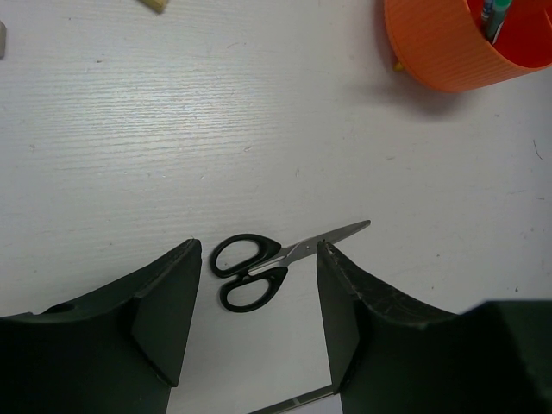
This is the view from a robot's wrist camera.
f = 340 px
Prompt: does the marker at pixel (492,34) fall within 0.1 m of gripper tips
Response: no

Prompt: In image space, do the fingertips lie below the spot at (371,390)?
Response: no

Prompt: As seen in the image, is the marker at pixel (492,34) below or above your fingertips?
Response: above

